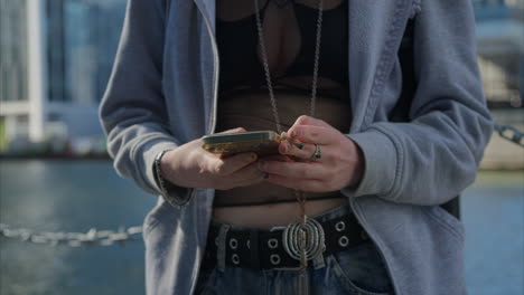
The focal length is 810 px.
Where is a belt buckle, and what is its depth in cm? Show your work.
Pixel: (302, 241)
Edges: (283, 269), (316, 220)
Apparent size = sqrt((316 - 283)^2 + (269 - 220)^2) = 59 px
Physical size ≈ 8.8 cm
Distance = focal length * physical size / apparent size = 810 * 8.8 / 59 = 120.8 cm
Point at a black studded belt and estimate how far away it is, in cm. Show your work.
Pixel: (274, 245)
Edges: (205, 253), (366, 235)
Apparent size = sqrt((366 - 205)^2 + (253 - 235)^2) = 162 px
Physical size ≈ 24.8 cm
Distance = focal length * physical size / apparent size = 810 * 24.8 / 162 = 124.0 cm
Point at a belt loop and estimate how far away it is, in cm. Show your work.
Pixel: (222, 247)
Edges: (220, 269), (224, 225)
Apparent size = sqrt((224 - 220)^2 + (269 - 225)^2) = 44 px
Physical size ≈ 7.1 cm
Distance = focal length * physical size / apparent size = 810 * 7.1 / 44 = 130.7 cm
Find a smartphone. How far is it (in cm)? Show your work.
Pixel: (243, 143)
Edges: (202, 145), (279, 142)
Apparent size = sqrt((279 - 202)^2 + (145 - 142)^2) = 77 px
Physical size ≈ 9.9 cm
Distance = focal length * physical size / apparent size = 810 * 9.9 / 77 = 104.1 cm
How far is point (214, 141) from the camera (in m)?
1.049
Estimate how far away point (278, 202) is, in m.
1.286
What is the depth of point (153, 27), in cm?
148.5
